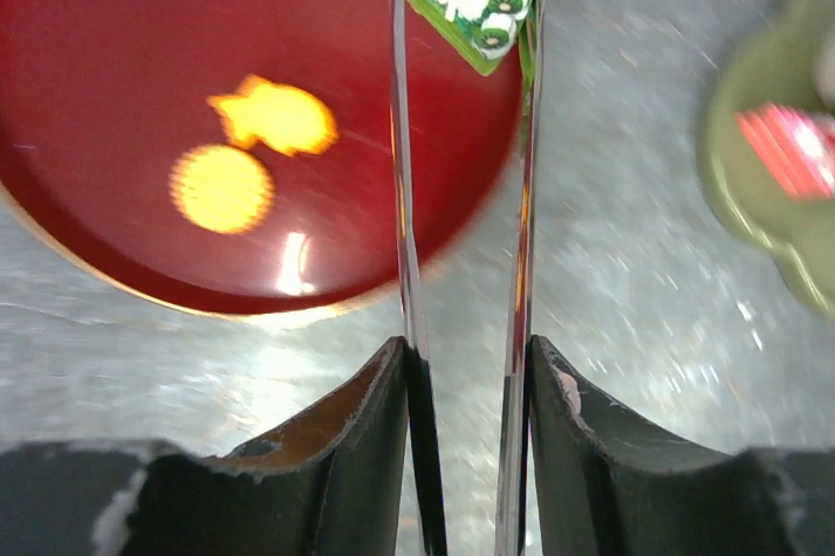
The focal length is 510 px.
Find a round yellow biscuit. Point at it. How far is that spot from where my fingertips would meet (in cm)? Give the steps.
Where the fingertips would meet: at (468, 346), depth: about 14.9 cm
Round yellow biscuit: at (220, 180), depth: about 27.6 cm
Forward = object depth - fingertip depth = 27.6 - 14.9 = 12.7 cm
Right of the fingertips: about -13.8 cm
Down from the fingertips: about -7.5 cm
Total distance = sqrt(forward^2 + right^2 + down^2) = sqrt(12.7^2 + (-13.8)^2 + (-7.5)^2) = 20.2 cm
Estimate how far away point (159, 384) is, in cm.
29.6
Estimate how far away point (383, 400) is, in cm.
9.7
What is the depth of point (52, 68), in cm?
26.7
